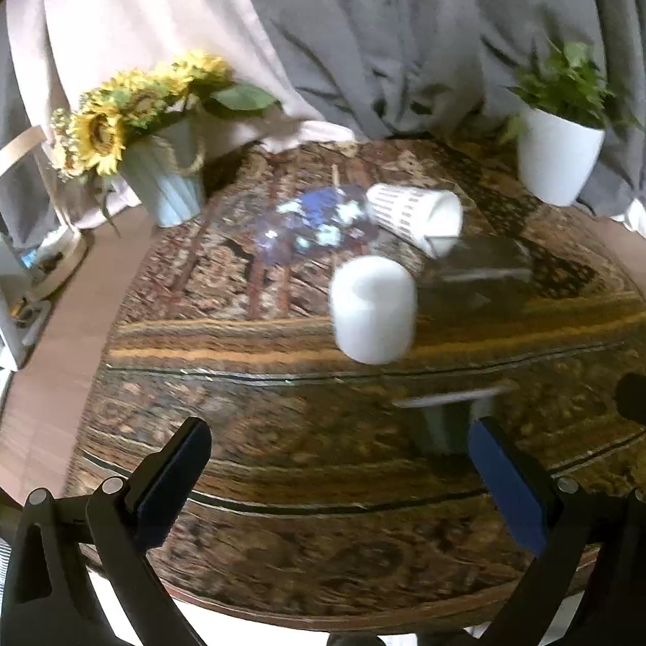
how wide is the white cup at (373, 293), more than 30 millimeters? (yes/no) Yes
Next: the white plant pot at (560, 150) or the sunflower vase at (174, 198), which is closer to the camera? The white plant pot
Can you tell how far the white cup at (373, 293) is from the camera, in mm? Approx. 219 millimeters
